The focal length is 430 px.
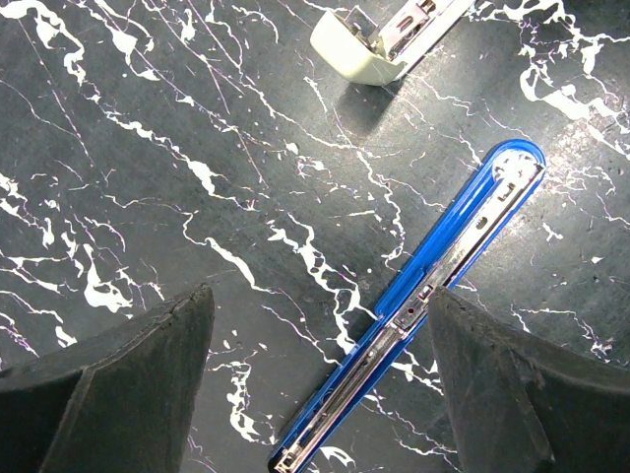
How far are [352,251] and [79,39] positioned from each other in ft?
0.824

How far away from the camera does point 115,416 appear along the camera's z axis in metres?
0.082

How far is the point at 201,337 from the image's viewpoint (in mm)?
136

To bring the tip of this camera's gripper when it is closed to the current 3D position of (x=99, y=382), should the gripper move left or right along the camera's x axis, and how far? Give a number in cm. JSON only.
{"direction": "left", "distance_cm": 4.0}

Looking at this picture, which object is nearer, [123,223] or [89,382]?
[89,382]

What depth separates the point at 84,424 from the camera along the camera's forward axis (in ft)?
0.233

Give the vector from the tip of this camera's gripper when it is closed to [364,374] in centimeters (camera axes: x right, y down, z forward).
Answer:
(3.2, 7.3, 13.4)

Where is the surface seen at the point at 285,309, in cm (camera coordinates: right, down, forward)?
(-2.1, 5.4, 31.4)

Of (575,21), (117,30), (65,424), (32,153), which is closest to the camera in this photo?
(65,424)

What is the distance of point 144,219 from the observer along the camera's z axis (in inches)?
12.67

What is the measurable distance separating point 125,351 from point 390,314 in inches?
8.26

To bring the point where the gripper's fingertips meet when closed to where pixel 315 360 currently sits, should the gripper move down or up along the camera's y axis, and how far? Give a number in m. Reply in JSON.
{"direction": "down", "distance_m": 0.073}

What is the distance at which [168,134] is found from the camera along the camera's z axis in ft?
1.020

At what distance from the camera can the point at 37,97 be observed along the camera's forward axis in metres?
0.322

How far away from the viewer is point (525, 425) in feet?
0.251

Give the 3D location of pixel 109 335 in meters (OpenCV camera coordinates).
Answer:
(-0.046, 0.022, 0.097)

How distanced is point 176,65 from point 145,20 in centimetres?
3.9

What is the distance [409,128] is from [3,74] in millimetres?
305

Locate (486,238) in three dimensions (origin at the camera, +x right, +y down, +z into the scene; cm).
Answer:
(11.4, 0.2, 27.8)

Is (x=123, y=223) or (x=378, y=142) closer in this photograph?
(x=378, y=142)

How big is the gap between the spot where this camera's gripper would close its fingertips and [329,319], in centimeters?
16.7

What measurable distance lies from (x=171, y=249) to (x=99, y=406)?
0.256 m

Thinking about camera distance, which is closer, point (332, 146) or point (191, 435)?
point (332, 146)

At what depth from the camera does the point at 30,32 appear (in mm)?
317

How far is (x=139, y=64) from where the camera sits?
308 millimetres

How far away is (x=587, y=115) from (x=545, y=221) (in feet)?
0.235

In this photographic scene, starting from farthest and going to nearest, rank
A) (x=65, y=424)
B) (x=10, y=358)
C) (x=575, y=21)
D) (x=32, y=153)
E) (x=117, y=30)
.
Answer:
(x=10, y=358) → (x=32, y=153) → (x=117, y=30) → (x=575, y=21) → (x=65, y=424)
